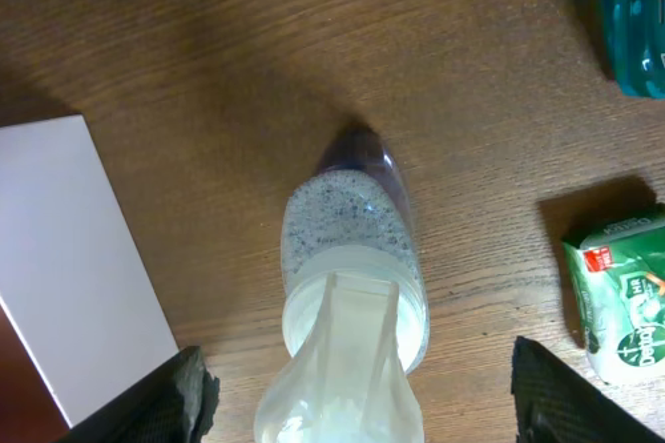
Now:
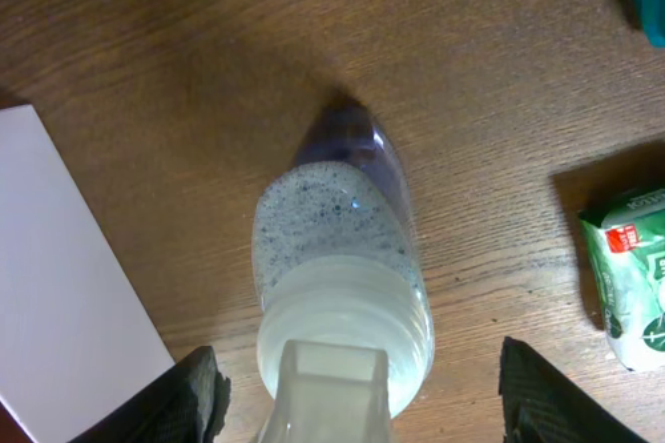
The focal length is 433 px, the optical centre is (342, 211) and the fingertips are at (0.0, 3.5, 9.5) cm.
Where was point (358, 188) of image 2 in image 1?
[372, 192]
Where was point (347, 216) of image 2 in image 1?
[362, 214]
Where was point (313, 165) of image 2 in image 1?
[336, 172]
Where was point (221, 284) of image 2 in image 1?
[235, 286]
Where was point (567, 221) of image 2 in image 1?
[551, 244]
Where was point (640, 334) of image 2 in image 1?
[615, 349]
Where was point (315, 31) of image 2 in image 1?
[336, 65]
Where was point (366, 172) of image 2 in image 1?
[379, 180]
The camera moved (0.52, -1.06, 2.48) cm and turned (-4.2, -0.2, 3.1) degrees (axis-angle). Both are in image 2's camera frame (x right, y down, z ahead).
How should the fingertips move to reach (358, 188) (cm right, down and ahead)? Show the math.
In image 1: (372, 192)
Lens distortion: small
With the camera's turn undone = (372, 192) rotated by (4.2, 0.2, -3.1) degrees = (372, 158)
Parallax in y = 158 − 188 = -30 px
Pixels from centre = 158 − 211 = -53 px
Depth = (focal length × move down − pixels from centre × move ahead) / parallax = (433 × (-1.06) − (-53) × 2.48) / (-30) = (-458.98 − (-131.44)) / (-30) = -327.54 / (-30) = 10.9 cm
Right of the camera = (x − centre x) × depth / focal length = (358 − 342) × 10.9 / 433 = 0.4 cm
Down from the camera = (y − centre y) × depth / focal length = (188 − 211) × 10.9 / 433 = -0.6 cm
From the fingertips = (right, down, depth) − fingertips = (0.4, -0.6, 10.9) − (0.0, 3.5, 9.5) = (0.4, -4.1, 1.4) cm
Is that point where the fingertips would close? no
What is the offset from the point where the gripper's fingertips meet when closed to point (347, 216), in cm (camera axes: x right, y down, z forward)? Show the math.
In image 1: (362, 214)
Lens distortion: small
With the camera's turn undone = (362, 214) rotated by (4.2, 0.2, -3.1) degrees = (363, 181)
Parallax in y = 181 − 216 = -35 px
Pixels from centre = 181 − 211 = -30 px
Depth = (focal length × move down − pixels from centre × move ahead) / parallax = (433 × (-1.06) − (-30) × 2.48) / (-35) = (-458.98 − (-74.4)) / (-35) = -384.58 / (-35) = 11.0 cm
Right of the camera = (x − centre x) × depth / focal length = (347 − 342) × 11.0 / 433 = 0.1 cm
Down from the camera = (y − centre y) × depth / focal length = (216 − 211) × 11.0 / 433 = 0.1 cm
From the fingertips = (right, down, depth) − fingertips = (0.1, 0.1, 11.0) − (0.0, 3.5, 9.5) = (0.1, -3.4, 1.5) cm
Is that point where the fingertips would close? no
